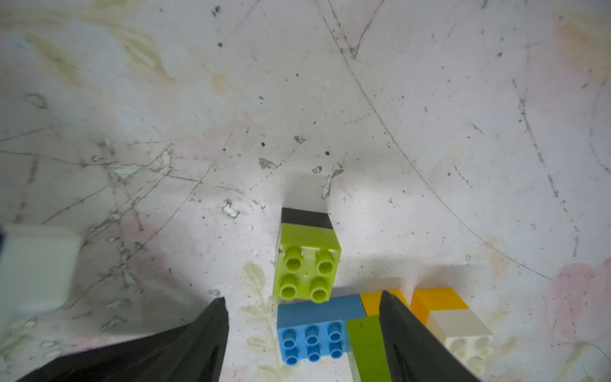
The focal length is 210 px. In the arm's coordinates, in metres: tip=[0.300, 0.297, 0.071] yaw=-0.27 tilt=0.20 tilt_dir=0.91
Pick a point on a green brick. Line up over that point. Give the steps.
Green brick: at (308, 245)
Going straight down, the gripper lands at: (301, 282)
Error right in the picture ≈ 0.004 m
Error up in the picture ≈ 0.020 m
Picture right, in the arm's axes = (cos(yaw), sin(yaw)) = (cos(-0.27), sin(-0.27)) = (0.964, -0.267)
Picture up, in the arm's axes = (-sin(yaw), cos(yaw)) = (0.267, 0.964)
Move = error right × picture right + error up × picture up = 0.004 × (0.964, -0.267) + 0.020 × (0.267, 0.964) = (0.009, 0.018) m
New position = tip + move = (0.300, 0.297) + (0.009, 0.018) = (0.309, 0.315) m
Distance to move = √(0.009² + 0.018²) = 0.02012 m
Lined up before the move (within 0.02 m)? 0.02012 ≥ 0.02, so no
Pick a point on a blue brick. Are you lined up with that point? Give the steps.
Blue brick: at (312, 335)
Going straight down, the gripper lands at: (301, 282)
Error right in the picture ≈ 0.010 m
Error up in the picture ≈ -0.056 m
Picture right, in the arm's axes = (cos(yaw), sin(yaw)) = (cos(-0.27), sin(-0.27)) = (0.964, -0.267)
Picture up, in the arm's axes = (-sin(yaw), cos(yaw)) = (0.267, 0.964)
Move = error right × picture right + error up × picture up = 0.010 × (0.964, -0.267) + (-0.056) × (0.267, 0.964) = (-0.005, -0.057) m
New position = tip + move = (0.300, 0.297) + (-0.005, -0.057) = (0.295, 0.240) m
Distance to move = √((-0.005)² + (-0.057)²) = 0.057 m
Lined up (within 0.02 m)? 0.057 ≥ 0.02, so no
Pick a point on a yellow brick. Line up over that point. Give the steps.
Yellow brick: at (442, 299)
Going straight down, the gripper lands at: (301, 282)
Error right in the picture ≈ 0.111 m
Error up in the picture ≈ -0.045 m
Picture right, in the arm's axes = (cos(yaw), sin(yaw)) = (cos(-0.27), sin(-0.27)) = (0.964, -0.267)
Picture up, in the arm's axes = (-sin(yaw), cos(yaw)) = (0.267, 0.964)
Move = error right × picture right + error up × picture up = 0.111 × (0.964, -0.267) + (-0.045) × (0.267, 0.964) = (0.095, -0.073) m
New position = tip + move = (0.300, 0.297) + (0.095, -0.073) = (0.395, 0.224) m
Distance to move = √(0.095² + (-0.073)²) = 0.120 m
Lined up before the move (within 0.02 m)? 0.120 ≥ 0.02, so no
